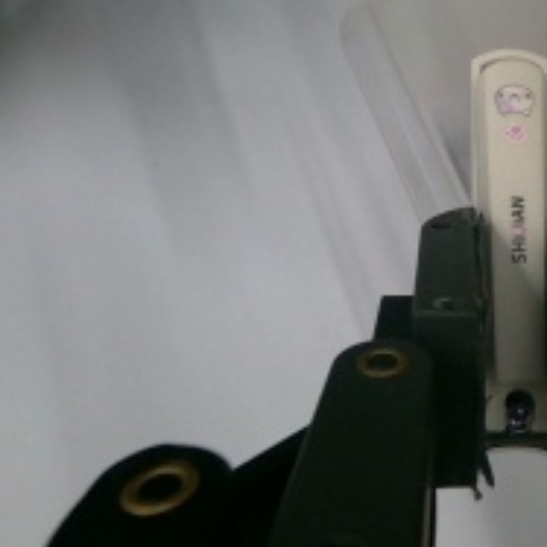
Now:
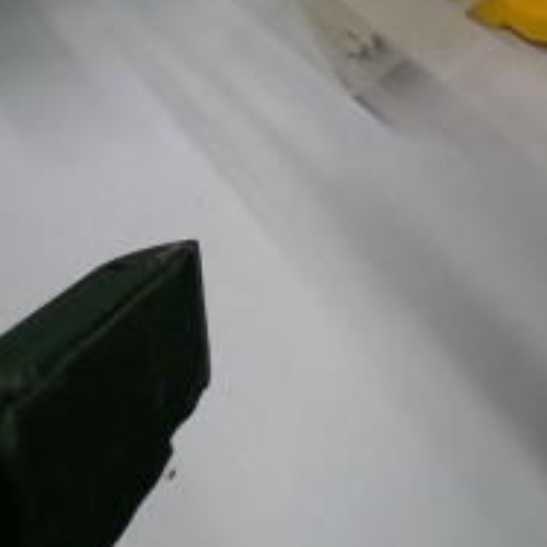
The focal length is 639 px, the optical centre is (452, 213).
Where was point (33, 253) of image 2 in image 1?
[171, 368]
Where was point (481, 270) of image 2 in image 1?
out of view
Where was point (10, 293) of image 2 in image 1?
[146, 408]
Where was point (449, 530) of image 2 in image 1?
out of view
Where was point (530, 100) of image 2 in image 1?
out of view
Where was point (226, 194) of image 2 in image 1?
hidden
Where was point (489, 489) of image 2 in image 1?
out of view
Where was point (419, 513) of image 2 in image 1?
out of view
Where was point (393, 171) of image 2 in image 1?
hidden
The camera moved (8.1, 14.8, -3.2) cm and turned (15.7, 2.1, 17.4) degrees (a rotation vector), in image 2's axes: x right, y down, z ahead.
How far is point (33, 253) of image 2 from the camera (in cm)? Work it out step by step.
Same point in image 1: (171, 368)
Lens distortion: small
Without the rotation = (171, 368) rotated by (-15.7, -2.1, -17.4) degrees = (200, 672)
Parallax in y = 672 - 253 = 419 px
Pixels from centre = 672 - 213 = 459 px
Depth = (focal length · move down - pixels from centre · move ahead) / parallax = (639 · 14.8 - 459 · (-3.2)) / 419 = (9457.2 - (-1468.8)) / 419 = 10926 / 419 = 26.1 cm
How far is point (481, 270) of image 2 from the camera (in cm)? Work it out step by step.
Same point in image 1: out of view, so can't triangulate
Estimated depth ≈ 22.5 cm
